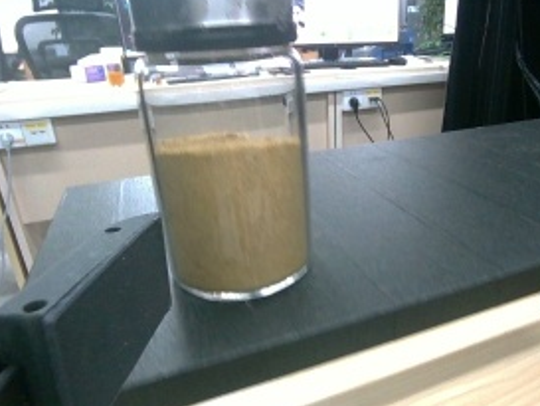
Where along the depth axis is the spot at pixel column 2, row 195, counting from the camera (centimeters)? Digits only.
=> 146
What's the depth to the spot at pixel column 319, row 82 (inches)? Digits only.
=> 61
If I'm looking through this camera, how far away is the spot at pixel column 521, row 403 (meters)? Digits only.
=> 0.32
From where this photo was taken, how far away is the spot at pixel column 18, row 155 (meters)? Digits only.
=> 1.44
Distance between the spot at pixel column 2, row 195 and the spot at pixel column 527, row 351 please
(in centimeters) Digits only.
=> 154
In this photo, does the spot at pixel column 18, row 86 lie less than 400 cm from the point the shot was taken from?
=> Yes.
